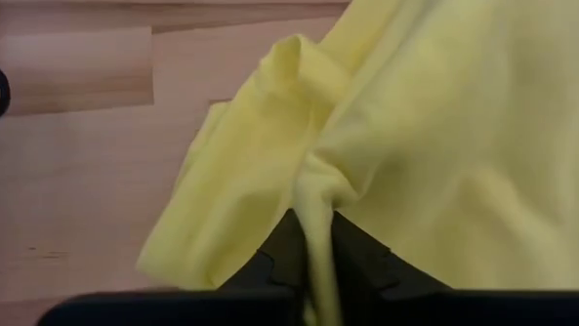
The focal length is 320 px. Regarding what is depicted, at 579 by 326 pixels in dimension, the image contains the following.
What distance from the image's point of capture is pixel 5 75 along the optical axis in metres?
0.17

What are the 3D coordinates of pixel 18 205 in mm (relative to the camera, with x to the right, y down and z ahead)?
(-135, 21, 155)

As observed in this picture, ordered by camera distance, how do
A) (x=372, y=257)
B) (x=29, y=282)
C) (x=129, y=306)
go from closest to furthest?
(x=129, y=306)
(x=372, y=257)
(x=29, y=282)

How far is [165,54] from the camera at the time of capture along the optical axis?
173 millimetres

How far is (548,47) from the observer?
165mm

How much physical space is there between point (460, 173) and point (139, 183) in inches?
6.30

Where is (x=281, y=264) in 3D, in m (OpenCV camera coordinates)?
(-0.002, 0.021, 0.066)

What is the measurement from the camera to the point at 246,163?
147 mm

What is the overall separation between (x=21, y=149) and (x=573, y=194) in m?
0.28

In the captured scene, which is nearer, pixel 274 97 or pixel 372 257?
pixel 372 257

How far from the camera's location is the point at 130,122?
16.5 cm

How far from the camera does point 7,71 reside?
6.58 inches

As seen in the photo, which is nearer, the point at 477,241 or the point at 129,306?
the point at 129,306

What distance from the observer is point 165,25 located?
17.6 centimetres

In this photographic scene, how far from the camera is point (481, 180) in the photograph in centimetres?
15.6

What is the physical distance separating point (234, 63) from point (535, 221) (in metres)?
0.17

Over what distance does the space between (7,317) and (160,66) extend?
0.14 metres

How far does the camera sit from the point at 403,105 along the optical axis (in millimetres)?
138

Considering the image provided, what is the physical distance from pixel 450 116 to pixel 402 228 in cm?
5.8

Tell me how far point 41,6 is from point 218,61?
4.05 inches

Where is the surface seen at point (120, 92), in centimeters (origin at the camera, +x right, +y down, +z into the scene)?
(-9.0, -3.7, 16.8)

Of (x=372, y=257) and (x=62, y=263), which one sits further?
(x=62, y=263)

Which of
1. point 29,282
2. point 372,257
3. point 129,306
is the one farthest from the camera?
point 29,282
